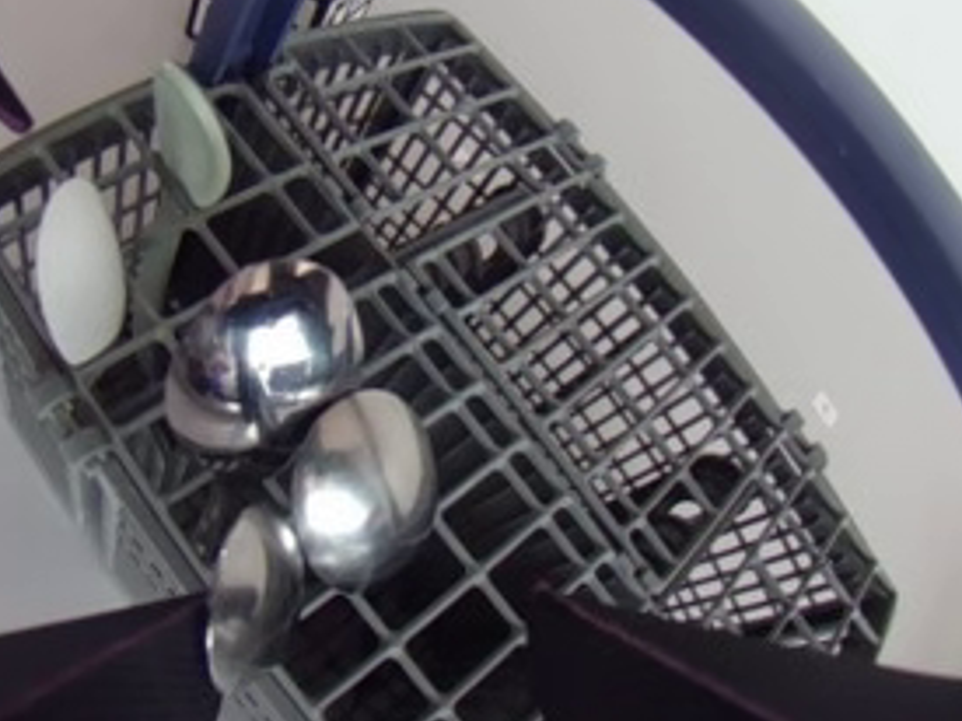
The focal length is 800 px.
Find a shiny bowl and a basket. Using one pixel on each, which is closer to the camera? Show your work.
Shiny bowl: pixel (365, 474), depth ≈ 12.0 cm
Basket: pixel (638, 495), depth ≈ 16.9 cm
Depths: 12.0 < 16.9
Closer to the camera: shiny bowl
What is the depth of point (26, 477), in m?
0.235
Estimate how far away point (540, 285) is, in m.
0.180
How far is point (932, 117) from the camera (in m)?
0.485
